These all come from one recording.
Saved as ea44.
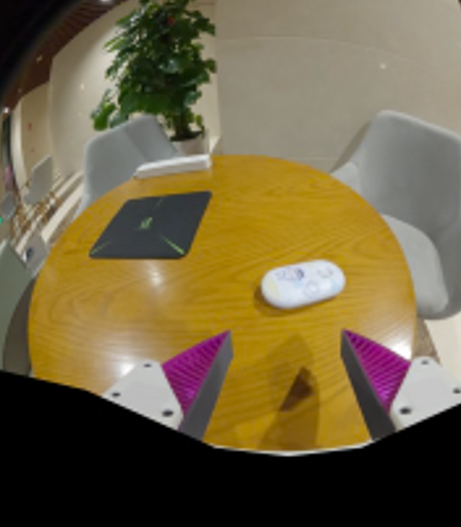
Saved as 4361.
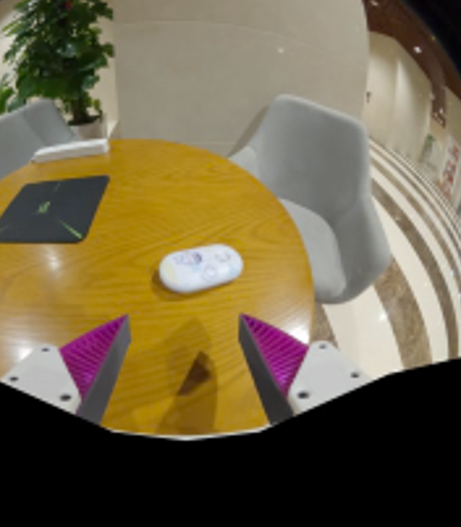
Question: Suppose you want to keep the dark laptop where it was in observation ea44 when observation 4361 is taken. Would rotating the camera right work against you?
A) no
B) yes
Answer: B) yes

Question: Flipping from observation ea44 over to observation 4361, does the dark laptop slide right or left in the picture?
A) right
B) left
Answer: B) left

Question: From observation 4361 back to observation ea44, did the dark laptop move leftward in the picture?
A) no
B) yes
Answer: A) no

